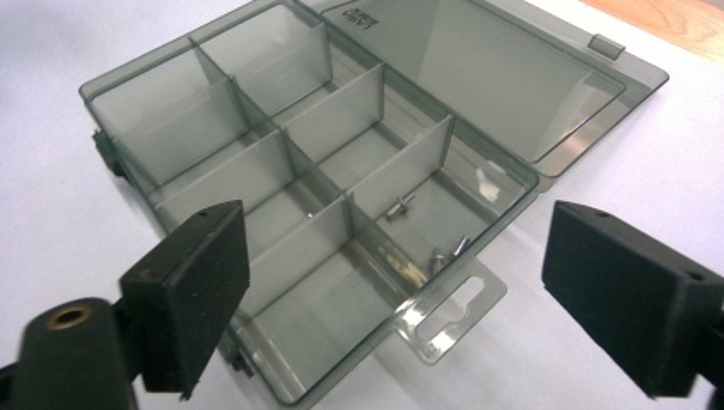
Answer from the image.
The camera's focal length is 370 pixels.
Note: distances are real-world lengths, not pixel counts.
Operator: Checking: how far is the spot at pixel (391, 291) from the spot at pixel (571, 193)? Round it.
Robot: 11 cm
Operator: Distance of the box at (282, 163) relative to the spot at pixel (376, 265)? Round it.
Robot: 7 cm
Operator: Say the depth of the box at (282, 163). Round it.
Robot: 19 cm
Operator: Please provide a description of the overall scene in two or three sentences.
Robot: A translucent grey plastic organiser with several divided compartments lies open on a white surface. A few small metallic items rest inside it, while most of the compartments appear empty. Two dark gripper jaws are visible on the left and right sides of the foreground.
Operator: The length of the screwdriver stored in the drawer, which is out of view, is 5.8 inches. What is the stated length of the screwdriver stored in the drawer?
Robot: 5.8 inches
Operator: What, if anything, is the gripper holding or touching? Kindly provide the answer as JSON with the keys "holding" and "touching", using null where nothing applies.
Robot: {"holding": null, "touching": null}
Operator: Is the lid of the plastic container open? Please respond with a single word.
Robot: Yes
